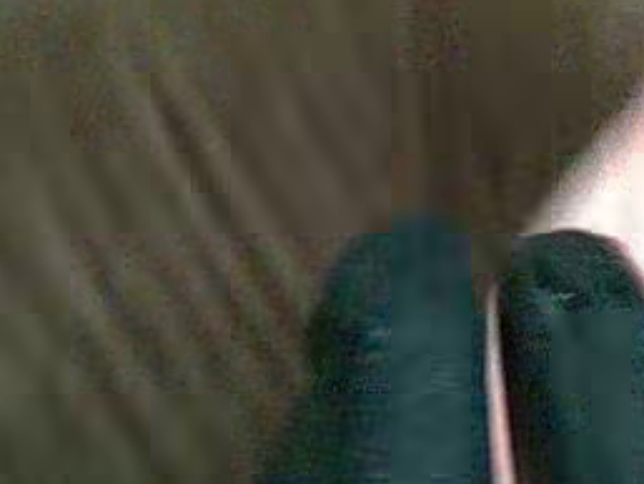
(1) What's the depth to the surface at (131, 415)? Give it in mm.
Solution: 607mm
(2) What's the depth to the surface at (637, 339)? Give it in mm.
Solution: 73mm
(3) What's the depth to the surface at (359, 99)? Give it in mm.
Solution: 554mm
